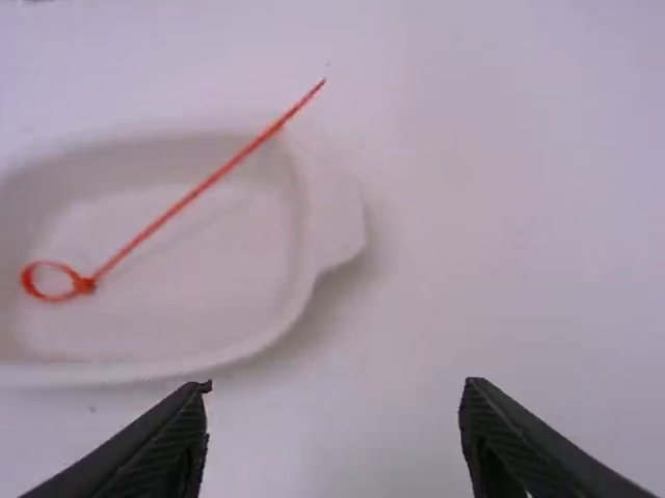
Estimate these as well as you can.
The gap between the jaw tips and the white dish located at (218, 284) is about 5.9in.
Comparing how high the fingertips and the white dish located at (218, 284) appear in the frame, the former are lower.
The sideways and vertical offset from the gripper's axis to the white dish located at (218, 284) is 2.6in left and 1.7in down.
